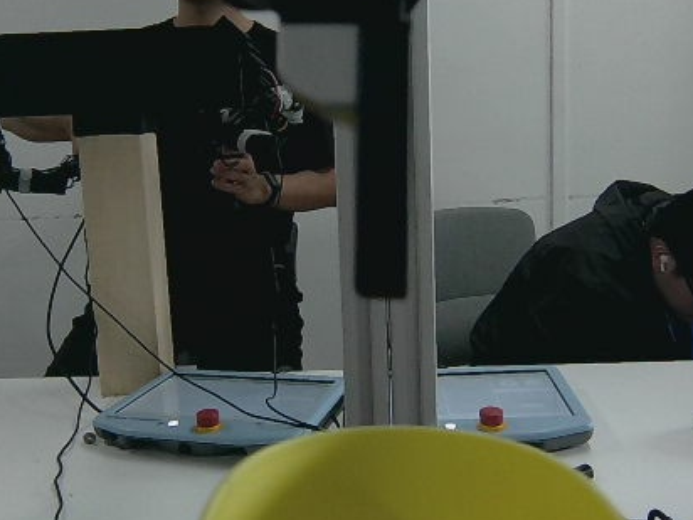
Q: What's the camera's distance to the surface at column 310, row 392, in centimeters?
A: 108.8 cm.
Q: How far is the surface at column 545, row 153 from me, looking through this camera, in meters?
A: 2.409 m.
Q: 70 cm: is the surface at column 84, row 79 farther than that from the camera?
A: Yes.
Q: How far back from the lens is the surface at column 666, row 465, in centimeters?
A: 90.3 cm.
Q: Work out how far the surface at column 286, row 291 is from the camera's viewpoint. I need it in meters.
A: 1.548 m.
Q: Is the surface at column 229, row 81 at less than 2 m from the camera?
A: Yes.
